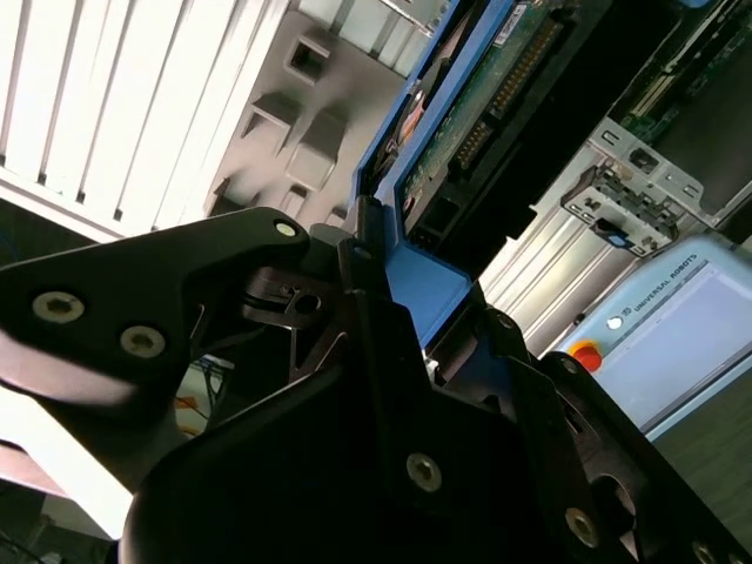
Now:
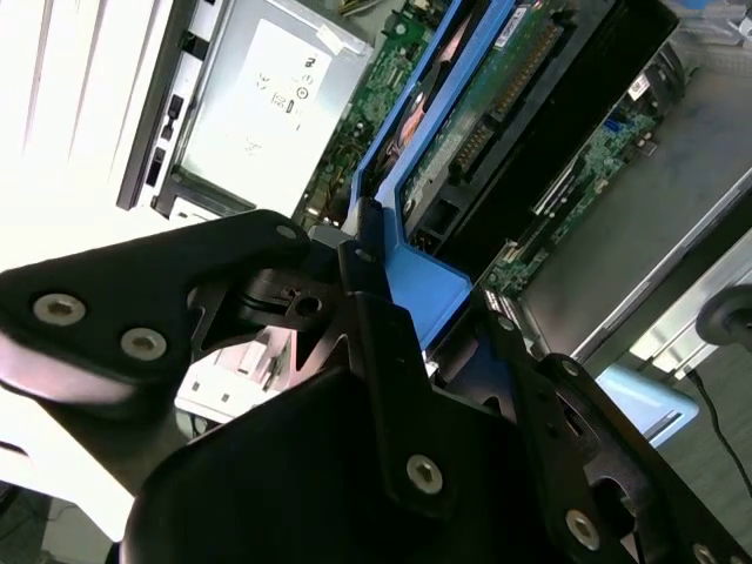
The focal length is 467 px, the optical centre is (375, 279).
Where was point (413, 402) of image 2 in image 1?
on the gripper
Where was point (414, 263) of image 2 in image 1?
moved
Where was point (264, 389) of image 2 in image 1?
hidden
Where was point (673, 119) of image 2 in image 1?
out of view
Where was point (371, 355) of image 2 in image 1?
on the gripper
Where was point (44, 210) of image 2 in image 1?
[104, 42]
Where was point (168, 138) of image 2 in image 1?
out of view
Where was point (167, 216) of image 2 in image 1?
out of view
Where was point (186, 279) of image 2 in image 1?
on the gripper
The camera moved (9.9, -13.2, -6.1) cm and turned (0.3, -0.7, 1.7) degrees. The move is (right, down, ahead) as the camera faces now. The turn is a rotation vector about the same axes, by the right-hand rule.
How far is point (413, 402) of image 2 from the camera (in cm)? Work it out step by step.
Match in image 1: it moves with the camera, so can't triangulate
Depth by eye: about 7.6 cm
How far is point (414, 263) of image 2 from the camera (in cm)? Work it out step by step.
Match in image 1: it moved, so can't triangulate
Depth by eye: about 12.9 cm
